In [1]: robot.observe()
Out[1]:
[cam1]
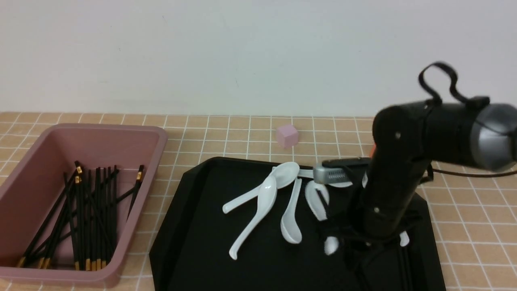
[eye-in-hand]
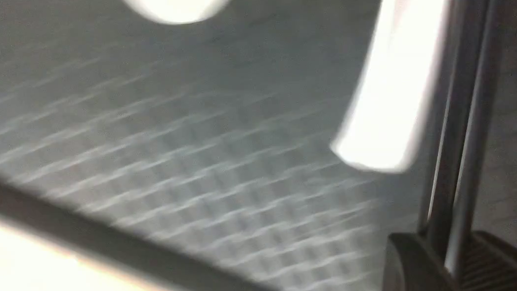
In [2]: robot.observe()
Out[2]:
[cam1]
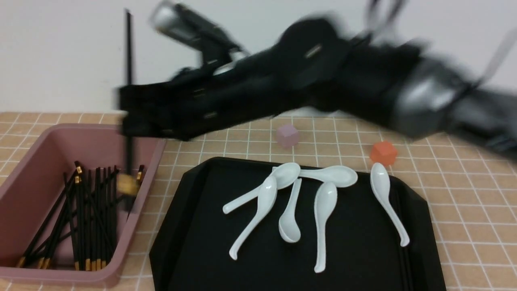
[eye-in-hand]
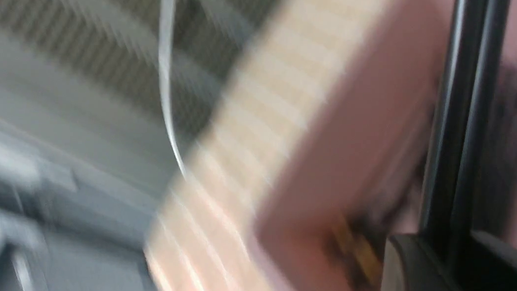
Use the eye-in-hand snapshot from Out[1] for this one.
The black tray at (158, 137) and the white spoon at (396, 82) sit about 84 mm from each other.
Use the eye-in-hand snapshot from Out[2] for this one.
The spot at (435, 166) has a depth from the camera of 95 mm.
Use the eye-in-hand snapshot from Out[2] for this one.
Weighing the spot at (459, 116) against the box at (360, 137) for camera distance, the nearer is the spot at (459, 116).
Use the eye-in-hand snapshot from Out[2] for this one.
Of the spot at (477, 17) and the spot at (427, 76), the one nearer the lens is the spot at (477, 17).
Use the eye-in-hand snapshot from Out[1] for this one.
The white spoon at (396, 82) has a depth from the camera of 142 mm.
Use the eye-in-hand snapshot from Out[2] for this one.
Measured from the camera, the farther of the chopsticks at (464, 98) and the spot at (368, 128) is the spot at (368, 128).
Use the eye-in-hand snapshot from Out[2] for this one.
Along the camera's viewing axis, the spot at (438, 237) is 103 mm out.
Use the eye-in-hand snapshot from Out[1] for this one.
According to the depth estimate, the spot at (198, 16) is 140 mm from the camera.
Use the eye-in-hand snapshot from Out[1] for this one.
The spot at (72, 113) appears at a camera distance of 162 mm.
